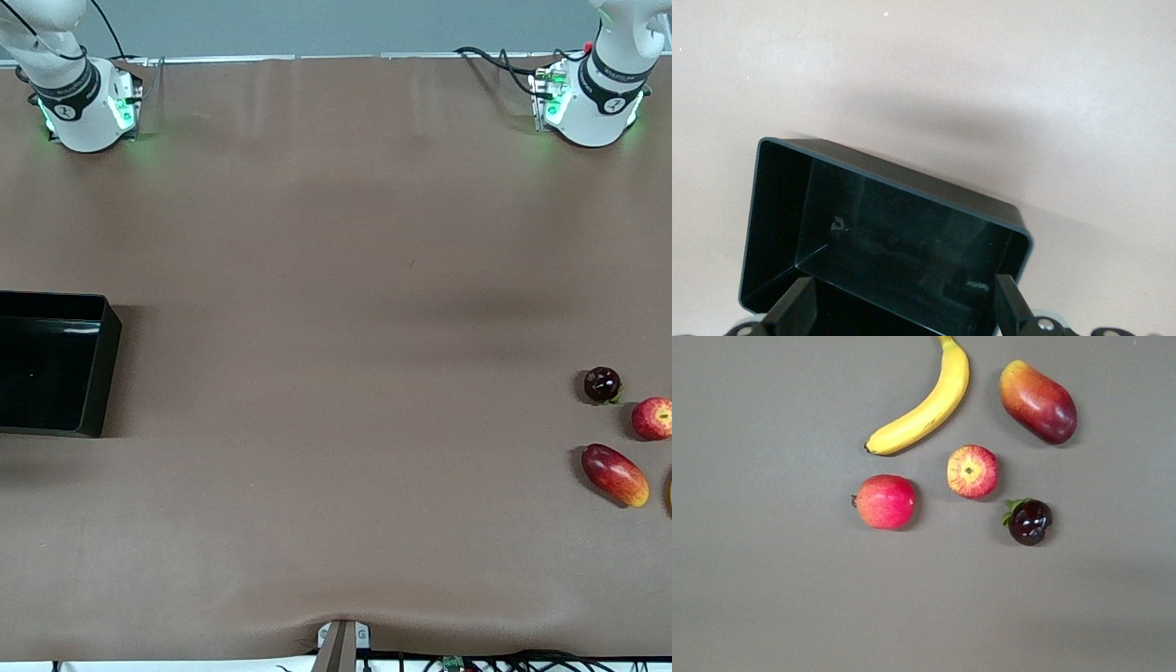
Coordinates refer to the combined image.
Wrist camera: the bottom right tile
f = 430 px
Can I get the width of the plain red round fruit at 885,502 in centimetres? ~7.9 centimeters
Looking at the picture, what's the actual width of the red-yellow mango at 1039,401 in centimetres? ~6.5 centimeters
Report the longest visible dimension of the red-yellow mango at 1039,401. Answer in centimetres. ~11.8 centimeters
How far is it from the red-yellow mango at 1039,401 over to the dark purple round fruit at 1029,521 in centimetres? ~14.8 centimeters
